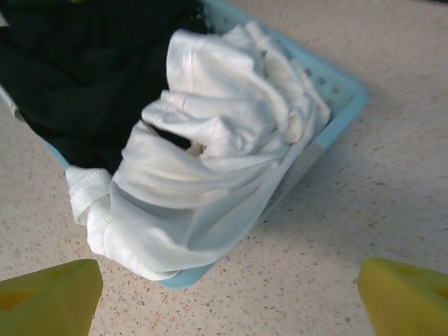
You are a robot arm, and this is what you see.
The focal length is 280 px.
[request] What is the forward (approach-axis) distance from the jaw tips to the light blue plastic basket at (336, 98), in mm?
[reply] 170 mm.
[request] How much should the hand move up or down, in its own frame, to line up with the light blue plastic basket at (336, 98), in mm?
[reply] Up by 24 mm.
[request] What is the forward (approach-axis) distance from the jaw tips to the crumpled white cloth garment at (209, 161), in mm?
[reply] 100 mm.
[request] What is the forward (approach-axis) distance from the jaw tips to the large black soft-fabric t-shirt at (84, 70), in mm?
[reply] 160 mm.
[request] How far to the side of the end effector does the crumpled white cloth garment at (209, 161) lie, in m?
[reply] Left by 0.012 m.
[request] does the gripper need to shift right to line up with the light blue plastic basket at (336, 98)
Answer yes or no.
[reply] Yes.
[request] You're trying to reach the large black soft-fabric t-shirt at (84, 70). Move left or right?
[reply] Left.
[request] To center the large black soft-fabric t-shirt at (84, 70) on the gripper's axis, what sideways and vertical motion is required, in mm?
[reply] Left by 114 mm, up by 48 mm.
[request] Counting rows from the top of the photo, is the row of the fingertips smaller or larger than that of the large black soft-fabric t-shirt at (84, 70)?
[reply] Larger.
